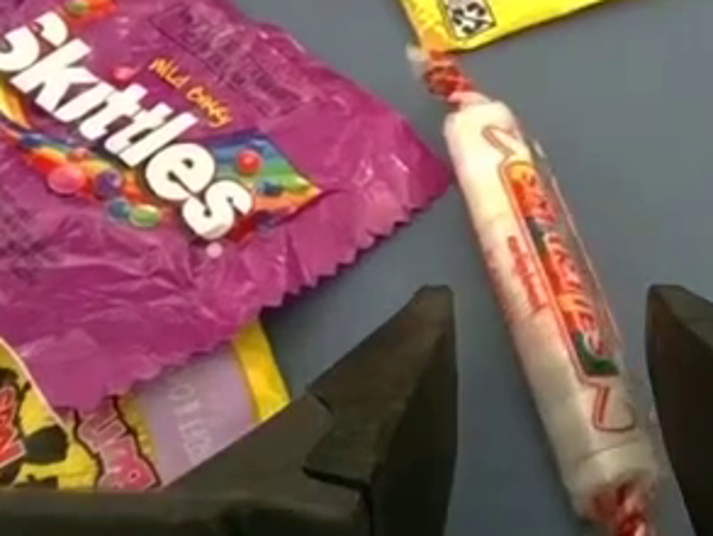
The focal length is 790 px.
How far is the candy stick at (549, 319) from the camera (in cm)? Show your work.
Physical size ≈ 1.5 cm
Edges: (510, 333), (604, 301)
Size in the image = √((604 - 510)² + (333 - 301)²) = 99 px
Depth = focal length × physical size / size in the image = 790 × 1.5 / 99 = 12.0 cm
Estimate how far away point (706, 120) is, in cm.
14.3
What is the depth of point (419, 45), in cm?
15.0
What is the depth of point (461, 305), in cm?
12.2
